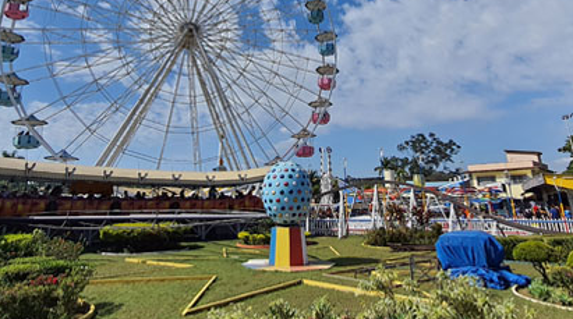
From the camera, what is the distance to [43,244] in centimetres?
1434

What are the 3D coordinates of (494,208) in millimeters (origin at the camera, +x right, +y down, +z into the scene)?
(22120, 5230, 41777)

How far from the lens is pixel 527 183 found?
3570cm

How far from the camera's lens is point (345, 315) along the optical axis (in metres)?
7.15

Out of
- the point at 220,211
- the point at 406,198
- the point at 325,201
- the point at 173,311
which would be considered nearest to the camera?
the point at 173,311

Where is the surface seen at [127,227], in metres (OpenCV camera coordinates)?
(-7.83, 3.39, 19.33)

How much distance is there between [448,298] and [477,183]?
53.2 meters

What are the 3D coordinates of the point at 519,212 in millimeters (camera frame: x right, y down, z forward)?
(22451, 5140, 37840)

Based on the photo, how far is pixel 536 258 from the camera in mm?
9927

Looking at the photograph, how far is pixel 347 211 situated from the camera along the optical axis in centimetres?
3375

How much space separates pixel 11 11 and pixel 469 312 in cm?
2758

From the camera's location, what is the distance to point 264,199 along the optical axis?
1510cm

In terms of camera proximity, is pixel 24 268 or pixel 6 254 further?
pixel 6 254

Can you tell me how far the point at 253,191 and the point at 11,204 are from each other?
1754cm

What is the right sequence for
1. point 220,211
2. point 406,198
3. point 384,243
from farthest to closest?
point 406,198 > point 220,211 > point 384,243

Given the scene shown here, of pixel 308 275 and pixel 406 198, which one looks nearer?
pixel 308 275

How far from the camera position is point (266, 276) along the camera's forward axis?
12250mm

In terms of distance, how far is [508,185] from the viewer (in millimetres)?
40048

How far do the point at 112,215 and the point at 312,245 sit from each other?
39.9ft

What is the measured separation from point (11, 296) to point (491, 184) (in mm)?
53345

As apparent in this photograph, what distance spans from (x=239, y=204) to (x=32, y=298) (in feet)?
72.7

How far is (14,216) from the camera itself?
20.6 metres

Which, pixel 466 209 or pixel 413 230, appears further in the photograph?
pixel 466 209
